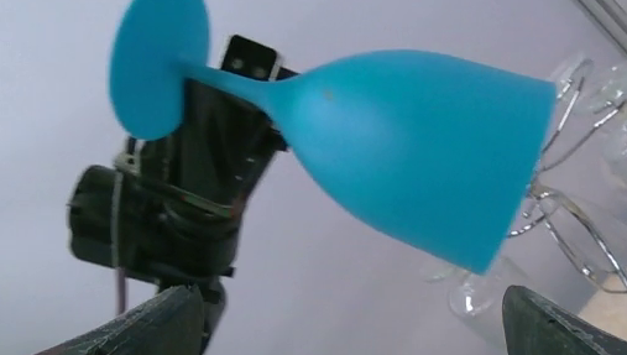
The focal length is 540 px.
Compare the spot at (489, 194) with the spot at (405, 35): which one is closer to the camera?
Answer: spot at (489, 194)
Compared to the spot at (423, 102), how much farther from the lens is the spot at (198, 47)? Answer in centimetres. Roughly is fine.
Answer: 8
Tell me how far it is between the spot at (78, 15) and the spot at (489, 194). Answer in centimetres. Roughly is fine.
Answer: 70
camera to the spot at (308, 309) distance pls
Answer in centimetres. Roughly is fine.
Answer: 78
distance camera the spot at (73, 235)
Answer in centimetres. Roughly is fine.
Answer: 41
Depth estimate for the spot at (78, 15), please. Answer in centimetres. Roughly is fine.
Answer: 74
